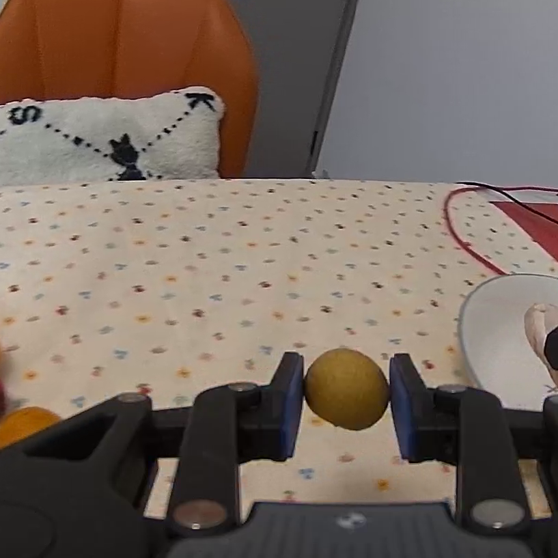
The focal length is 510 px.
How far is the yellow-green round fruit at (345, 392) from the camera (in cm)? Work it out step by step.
Actual size ≈ 2.2 cm
Edge pixels: (330, 423), (364, 355)
Size in pixels = √((364 − 330)² + (423 − 355)²) = 76 px
Distance = focal length × actual size ÷ size in pixels = 510 × 2.2 ÷ 76 = 14.8 cm
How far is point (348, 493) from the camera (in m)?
0.230
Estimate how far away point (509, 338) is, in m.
0.350
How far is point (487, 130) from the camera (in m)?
1.272
